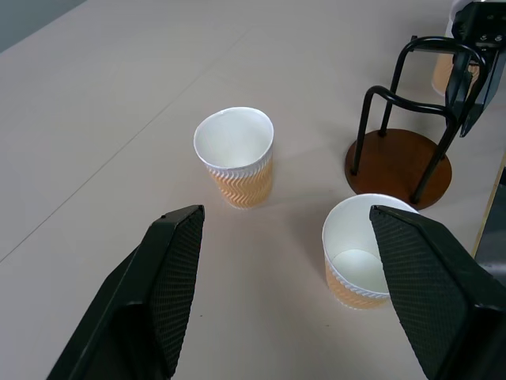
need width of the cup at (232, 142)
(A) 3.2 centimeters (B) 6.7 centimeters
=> (B) 6.7 centimeters
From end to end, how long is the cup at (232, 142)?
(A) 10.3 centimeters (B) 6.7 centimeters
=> (A) 10.3 centimeters
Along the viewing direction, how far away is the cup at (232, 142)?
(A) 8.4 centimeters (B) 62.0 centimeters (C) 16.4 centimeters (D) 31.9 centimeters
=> (D) 31.9 centimeters
